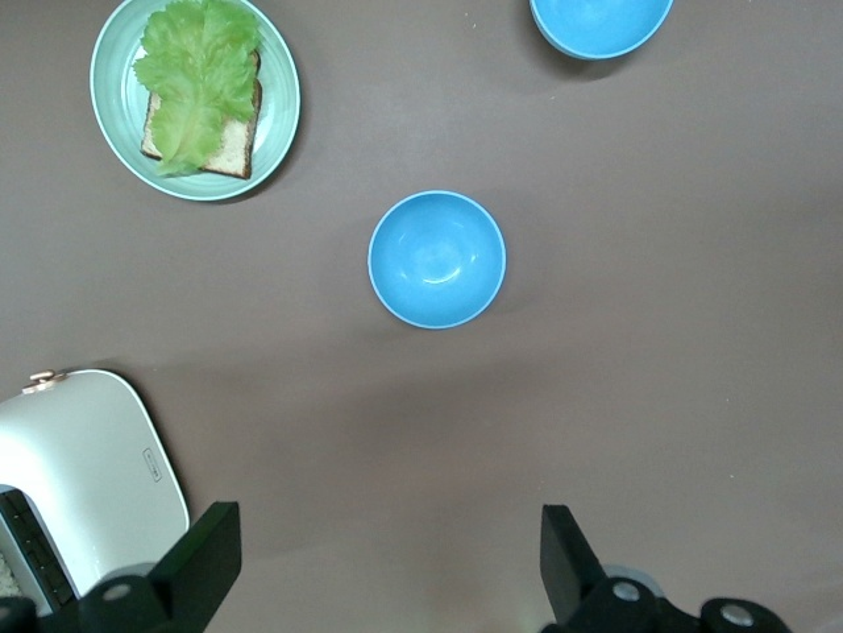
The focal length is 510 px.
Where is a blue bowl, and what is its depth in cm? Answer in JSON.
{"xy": [437, 251], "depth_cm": 54.0}
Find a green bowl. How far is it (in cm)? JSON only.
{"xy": [119, 98], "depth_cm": 50.2}
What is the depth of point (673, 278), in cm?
56.3
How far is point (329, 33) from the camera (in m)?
0.51
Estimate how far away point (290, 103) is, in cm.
50.4
